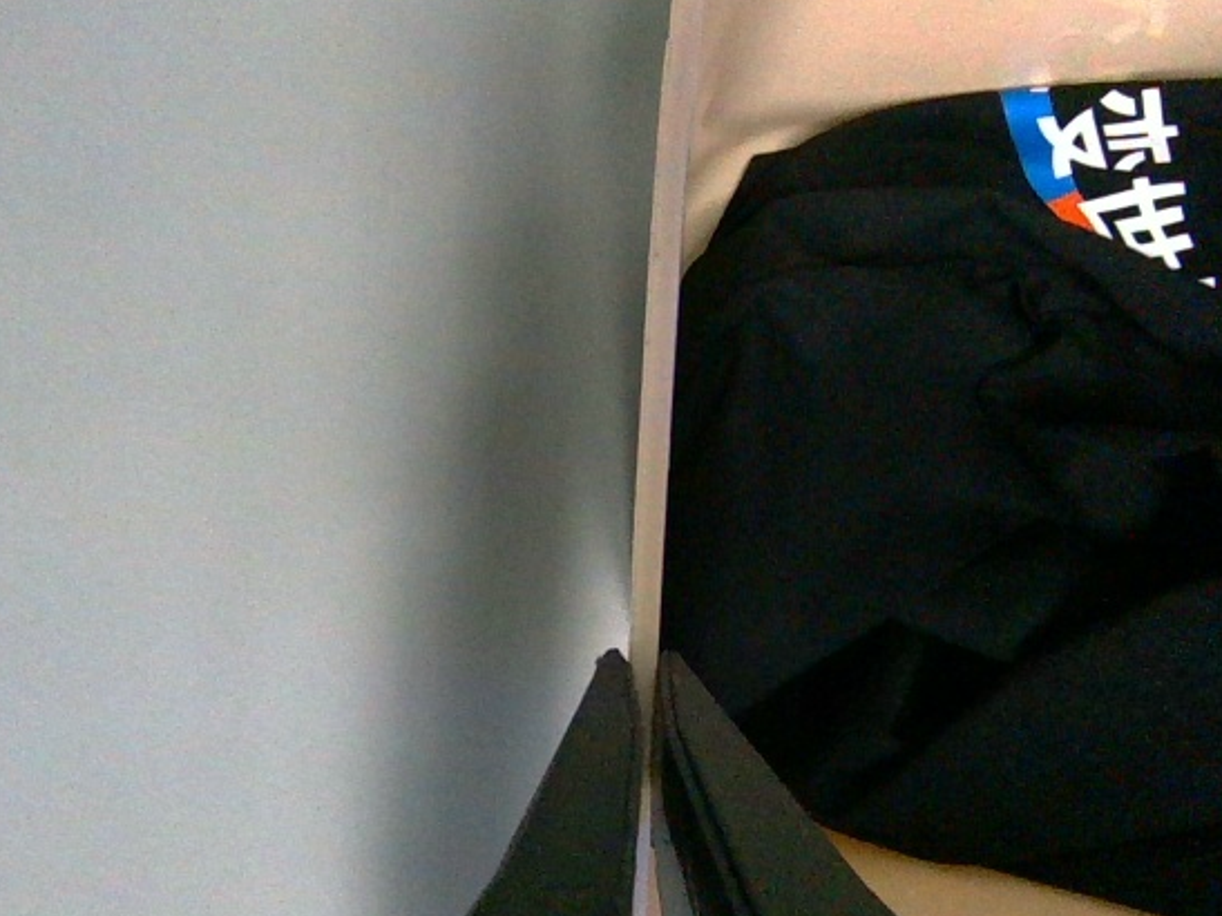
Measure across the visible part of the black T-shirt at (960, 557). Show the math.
Actual size ~ 22.1 cm
Edges: (960, 99), (960, 863)
Size in the image = 863 - 99 = 764 px
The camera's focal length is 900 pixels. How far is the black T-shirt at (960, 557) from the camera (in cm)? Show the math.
Depth = focal length * actual size / size in the image = 900 * 22.1 / 764 = 26.0 cm
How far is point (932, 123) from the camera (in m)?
0.27
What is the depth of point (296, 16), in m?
0.32
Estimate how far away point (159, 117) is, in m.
0.32
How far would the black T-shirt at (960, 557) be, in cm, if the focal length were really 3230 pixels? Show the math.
Depth = focal length * actual size / size in the image = 3230 * 22.1 / 764 = 93.4 cm
